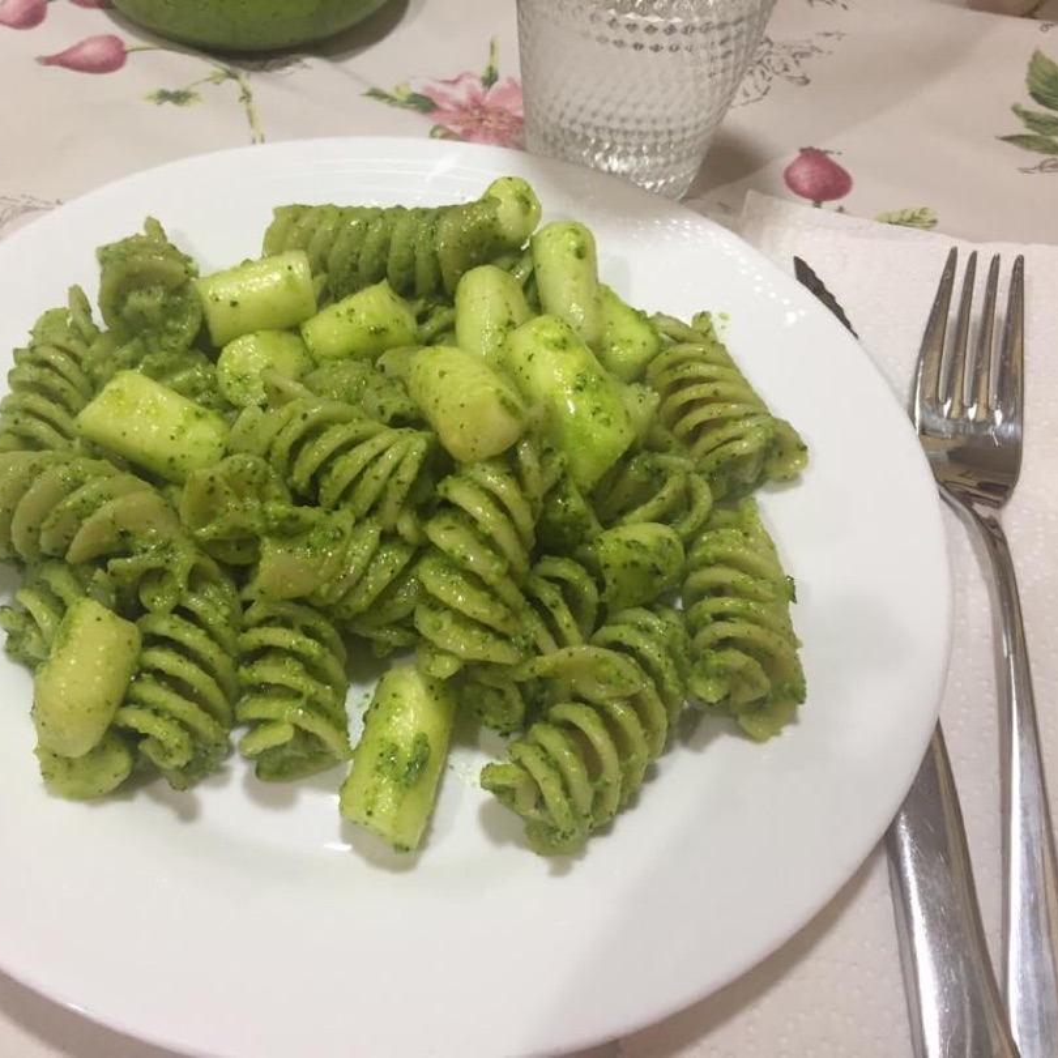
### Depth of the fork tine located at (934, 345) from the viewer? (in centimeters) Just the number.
36.3

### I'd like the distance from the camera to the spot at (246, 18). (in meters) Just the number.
0.458

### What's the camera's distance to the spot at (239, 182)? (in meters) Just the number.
0.370

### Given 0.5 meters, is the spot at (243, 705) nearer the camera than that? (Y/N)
Y

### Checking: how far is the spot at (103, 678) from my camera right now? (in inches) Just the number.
10.9

